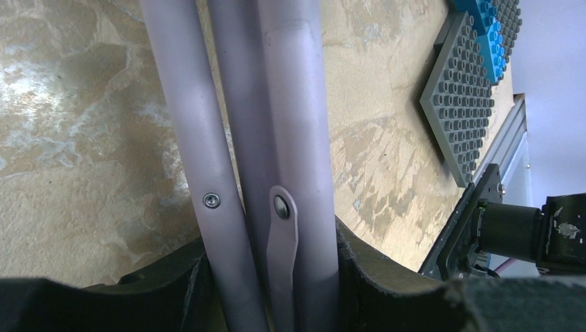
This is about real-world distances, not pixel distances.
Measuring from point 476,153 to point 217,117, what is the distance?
32.3cm

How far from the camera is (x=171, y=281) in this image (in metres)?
0.066

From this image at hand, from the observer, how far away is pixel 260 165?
88 mm

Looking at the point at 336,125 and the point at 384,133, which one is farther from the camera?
the point at 384,133

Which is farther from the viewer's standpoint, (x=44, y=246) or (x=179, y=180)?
(x=179, y=180)

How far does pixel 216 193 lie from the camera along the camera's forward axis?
83 mm

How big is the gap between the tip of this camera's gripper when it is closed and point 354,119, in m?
0.100

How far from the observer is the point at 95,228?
0.111 metres

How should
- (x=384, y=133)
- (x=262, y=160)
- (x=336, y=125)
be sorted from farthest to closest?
(x=384, y=133) → (x=336, y=125) → (x=262, y=160)

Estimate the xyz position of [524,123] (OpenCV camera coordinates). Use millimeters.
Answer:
(414, -82, 535)

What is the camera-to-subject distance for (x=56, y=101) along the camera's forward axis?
3.97 inches

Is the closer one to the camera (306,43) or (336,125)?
(306,43)

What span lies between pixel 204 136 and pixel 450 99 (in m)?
0.253

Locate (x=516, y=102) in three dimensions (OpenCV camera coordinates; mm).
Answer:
(390, -119, 522)

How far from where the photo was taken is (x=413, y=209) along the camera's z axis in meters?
0.282

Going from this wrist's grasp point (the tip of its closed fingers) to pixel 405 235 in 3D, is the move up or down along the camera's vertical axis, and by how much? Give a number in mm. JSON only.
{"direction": "down", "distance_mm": 37}

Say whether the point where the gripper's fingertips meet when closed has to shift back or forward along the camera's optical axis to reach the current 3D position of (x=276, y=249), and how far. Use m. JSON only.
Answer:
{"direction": "back", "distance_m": 0.063}

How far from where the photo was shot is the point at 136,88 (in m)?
0.117

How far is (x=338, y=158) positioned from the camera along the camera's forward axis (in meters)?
0.203

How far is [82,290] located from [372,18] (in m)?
0.237

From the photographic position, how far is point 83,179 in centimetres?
10.7

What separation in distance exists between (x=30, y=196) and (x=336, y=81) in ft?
0.544

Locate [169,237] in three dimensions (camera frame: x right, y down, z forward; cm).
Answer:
(-5.6, 3.0, 13.0)

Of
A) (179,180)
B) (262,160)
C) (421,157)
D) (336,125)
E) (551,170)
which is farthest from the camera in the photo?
(551,170)

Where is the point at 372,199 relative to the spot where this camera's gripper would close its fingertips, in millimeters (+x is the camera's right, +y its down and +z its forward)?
(66, 0, 85)

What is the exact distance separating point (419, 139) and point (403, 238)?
3.71 inches
